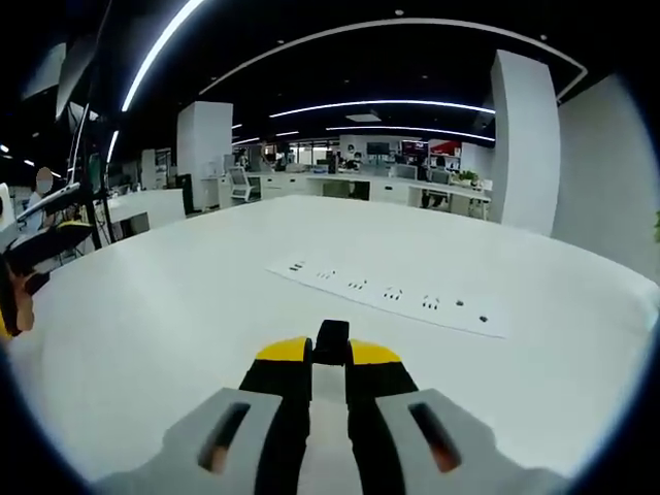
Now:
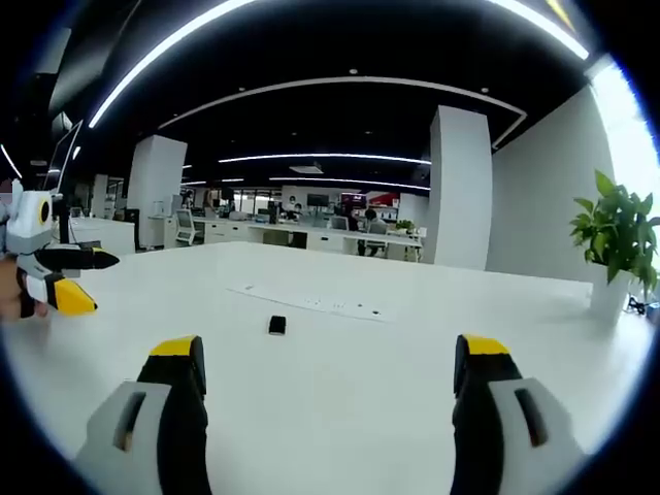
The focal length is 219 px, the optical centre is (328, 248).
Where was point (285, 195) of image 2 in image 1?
[343, 144]
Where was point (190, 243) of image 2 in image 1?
[246, 200]
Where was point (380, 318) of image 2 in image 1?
[489, 330]
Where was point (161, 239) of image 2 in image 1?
[215, 199]
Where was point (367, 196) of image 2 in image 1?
[429, 144]
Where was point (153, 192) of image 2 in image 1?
[203, 155]
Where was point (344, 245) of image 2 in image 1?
[409, 196]
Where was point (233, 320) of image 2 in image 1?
[263, 338]
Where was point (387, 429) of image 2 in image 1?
out of view
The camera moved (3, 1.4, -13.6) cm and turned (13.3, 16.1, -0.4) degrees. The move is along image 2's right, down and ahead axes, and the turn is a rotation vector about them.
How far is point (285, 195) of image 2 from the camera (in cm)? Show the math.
Match in image 1: (343, 144)
Lens distortion: too large to triangulate
Depth: about 468.6 cm
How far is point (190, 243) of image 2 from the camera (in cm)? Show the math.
Match in image 1: (246, 200)
Lens distortion: too large to triangulate
Depth: about 276.6 cm
